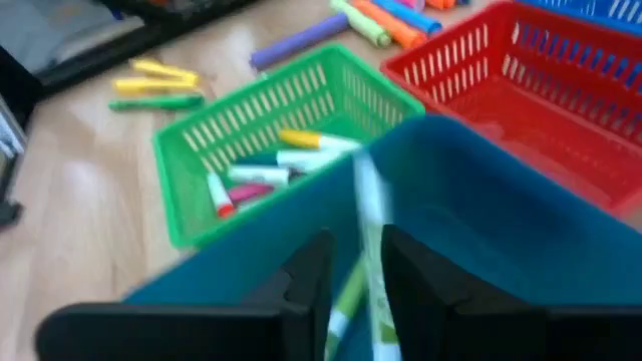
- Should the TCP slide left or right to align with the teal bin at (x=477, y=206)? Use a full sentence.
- Relative to my fingers, the teal bin at (x=477, y=206) is on my right.
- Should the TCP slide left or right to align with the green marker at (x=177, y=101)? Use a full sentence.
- Relative to my fingers, the green marker at (x=177, y=101) is on my left.
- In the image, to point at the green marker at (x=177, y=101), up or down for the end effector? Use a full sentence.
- For the fingers to point right at the green marker at (x=177, y=101), the wrist-cam view says move up.
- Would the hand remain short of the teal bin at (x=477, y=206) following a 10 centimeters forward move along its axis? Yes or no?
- No
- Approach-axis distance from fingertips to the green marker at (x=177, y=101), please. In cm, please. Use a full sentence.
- The forward offset of the green marker at (x=177, y=101) from the gripper's fingertips along the gripper's pointing direction is 25.9 centimeters.
